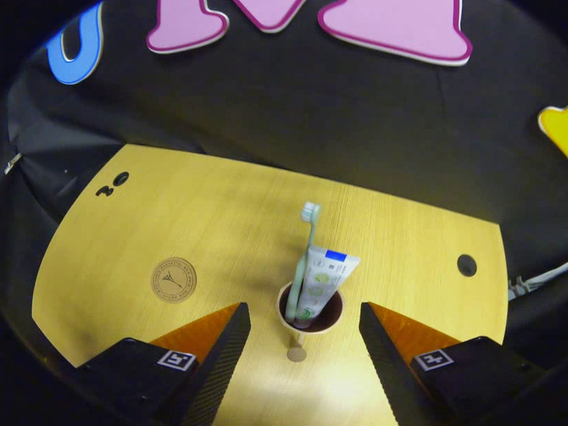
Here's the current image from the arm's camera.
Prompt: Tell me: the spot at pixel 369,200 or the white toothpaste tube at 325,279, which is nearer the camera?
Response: the white toothpaste tube at 325,279

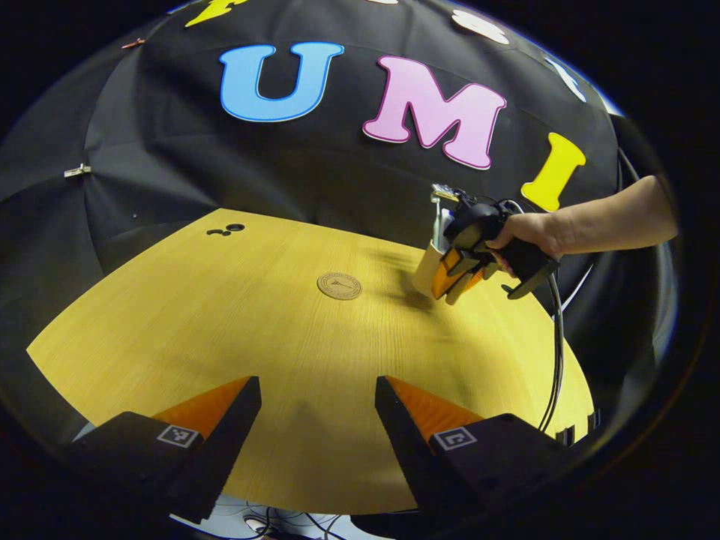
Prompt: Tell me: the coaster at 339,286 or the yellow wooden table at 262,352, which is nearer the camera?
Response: the yellow wooden table

